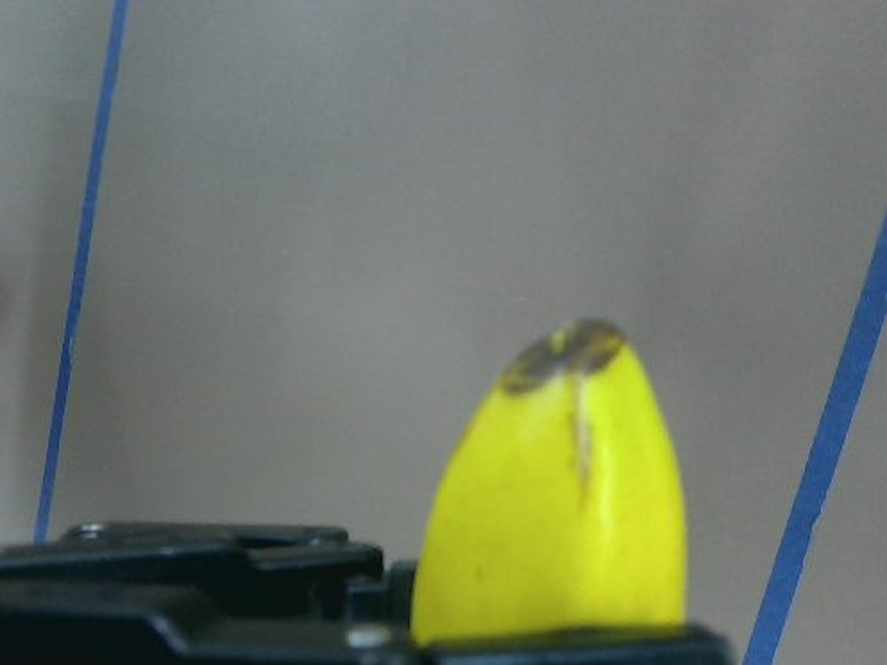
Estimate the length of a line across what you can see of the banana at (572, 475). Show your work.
Physical size ≈ 3.7 cm
Edges: (438, 487), (677, 467)
Size in the image = √((677 - 438)² + (487 - 467)²) = 240 px
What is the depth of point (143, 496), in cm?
45.6
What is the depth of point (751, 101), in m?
0.304
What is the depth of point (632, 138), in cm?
32.5
